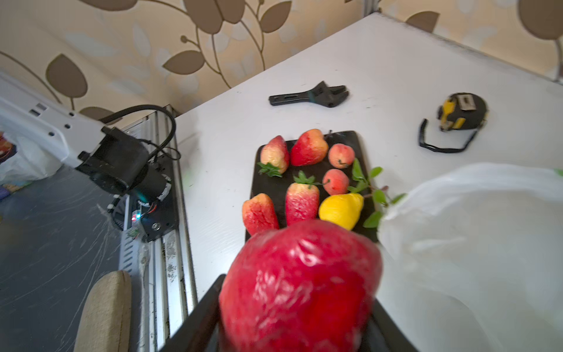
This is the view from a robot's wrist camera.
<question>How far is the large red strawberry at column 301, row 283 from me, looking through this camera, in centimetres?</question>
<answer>The depth is 6.0 cm.</answer>
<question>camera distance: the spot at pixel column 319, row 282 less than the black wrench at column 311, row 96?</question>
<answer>yes</answer>
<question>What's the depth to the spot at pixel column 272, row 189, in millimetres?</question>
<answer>The camera is 356 mm from the spot at pixel column 272, row 189.</answer>
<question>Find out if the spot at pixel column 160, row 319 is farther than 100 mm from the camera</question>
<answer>yes</answer>
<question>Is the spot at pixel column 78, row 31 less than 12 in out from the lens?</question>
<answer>no</answer>
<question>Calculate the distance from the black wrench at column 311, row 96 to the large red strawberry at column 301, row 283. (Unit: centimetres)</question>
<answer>I'd say 46.1 cm.</answer>
